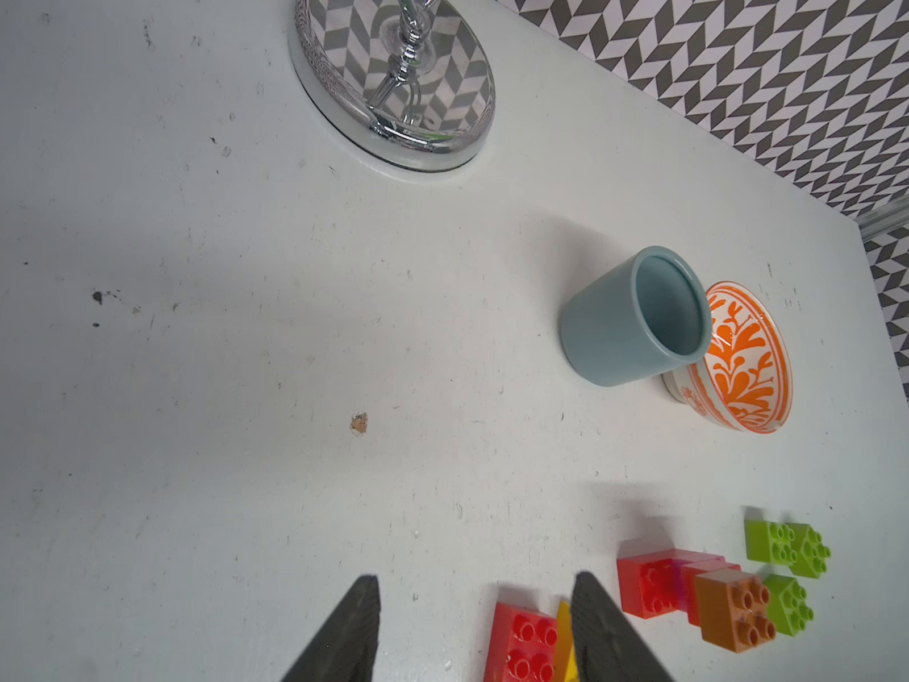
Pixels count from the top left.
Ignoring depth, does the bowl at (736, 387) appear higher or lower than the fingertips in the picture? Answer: higher
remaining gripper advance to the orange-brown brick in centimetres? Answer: 7.4
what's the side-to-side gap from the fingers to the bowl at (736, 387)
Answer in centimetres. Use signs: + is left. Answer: -24.8
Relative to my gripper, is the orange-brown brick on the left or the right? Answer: right
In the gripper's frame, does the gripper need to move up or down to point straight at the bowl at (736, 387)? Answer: down
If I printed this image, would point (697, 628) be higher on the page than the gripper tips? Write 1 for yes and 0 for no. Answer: 0
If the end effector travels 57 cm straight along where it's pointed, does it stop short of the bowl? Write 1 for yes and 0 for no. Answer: 0
